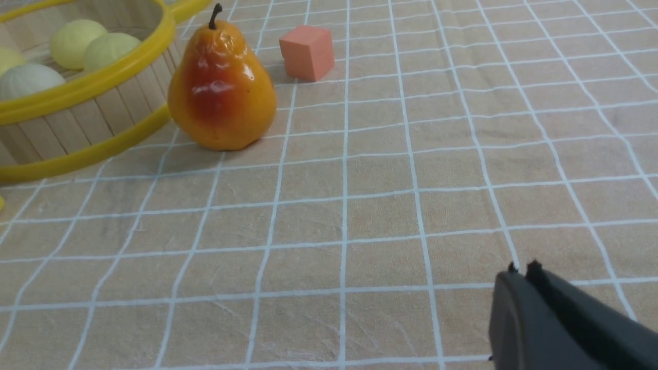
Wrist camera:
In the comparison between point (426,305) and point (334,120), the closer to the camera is point (426,305).
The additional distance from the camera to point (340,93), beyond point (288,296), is 15.2 cm.
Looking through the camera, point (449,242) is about 27.5 cm away.
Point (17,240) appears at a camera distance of 32.1 cm.
